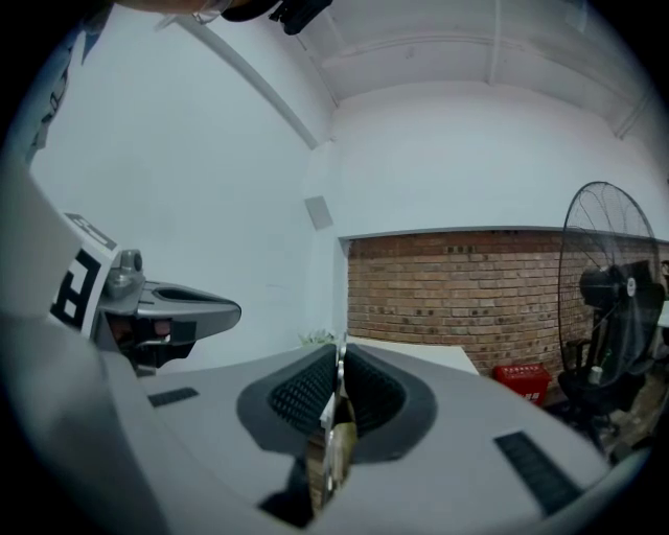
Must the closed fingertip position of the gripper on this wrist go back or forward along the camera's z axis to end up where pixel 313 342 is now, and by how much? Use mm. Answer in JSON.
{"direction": "forward", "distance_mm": 582}

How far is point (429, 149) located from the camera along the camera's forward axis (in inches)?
34.42

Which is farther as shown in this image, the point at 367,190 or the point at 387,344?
the point at 367,190

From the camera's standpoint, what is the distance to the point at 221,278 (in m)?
0.504

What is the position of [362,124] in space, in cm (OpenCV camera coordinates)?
(21.9, -128.8, 112.7)

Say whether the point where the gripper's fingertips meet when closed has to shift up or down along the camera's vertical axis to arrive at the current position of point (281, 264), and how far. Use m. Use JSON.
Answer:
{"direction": "up", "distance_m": 0.066}

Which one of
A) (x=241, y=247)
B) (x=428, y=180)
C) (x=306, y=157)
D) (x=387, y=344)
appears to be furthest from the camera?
(x=306, y=157)

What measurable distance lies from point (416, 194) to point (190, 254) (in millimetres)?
1177

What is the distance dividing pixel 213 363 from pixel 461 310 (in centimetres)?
130.6

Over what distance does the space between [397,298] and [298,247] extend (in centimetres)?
73.5

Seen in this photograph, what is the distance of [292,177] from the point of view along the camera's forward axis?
34.91 inches

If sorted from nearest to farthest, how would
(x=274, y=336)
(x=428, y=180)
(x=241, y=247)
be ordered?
1. (x=241, y=247)
2. (x=274, y=336)
3. (x=428, y=180)

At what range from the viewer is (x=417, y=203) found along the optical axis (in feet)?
2.918

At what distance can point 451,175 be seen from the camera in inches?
31.74

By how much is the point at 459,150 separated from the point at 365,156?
69.7 centimetres

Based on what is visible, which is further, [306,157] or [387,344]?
[306,157]

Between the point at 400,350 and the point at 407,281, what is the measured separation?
1.544ft

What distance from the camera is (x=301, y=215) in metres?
0.972

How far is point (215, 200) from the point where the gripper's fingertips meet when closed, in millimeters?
660

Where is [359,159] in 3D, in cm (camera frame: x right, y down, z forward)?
(16.6, -84.9, 109.0)

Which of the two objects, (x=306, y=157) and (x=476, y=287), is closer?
(x=476, y=287)

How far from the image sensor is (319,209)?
1.006 m

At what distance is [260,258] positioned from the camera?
688 millimetres

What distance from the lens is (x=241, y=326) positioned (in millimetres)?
567

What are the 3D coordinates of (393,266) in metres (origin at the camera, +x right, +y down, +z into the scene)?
(0.388, -0.003, 1.064)

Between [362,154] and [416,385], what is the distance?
141.1 cm

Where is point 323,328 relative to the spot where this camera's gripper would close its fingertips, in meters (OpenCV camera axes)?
(-0.087, 0.348, 0.882)
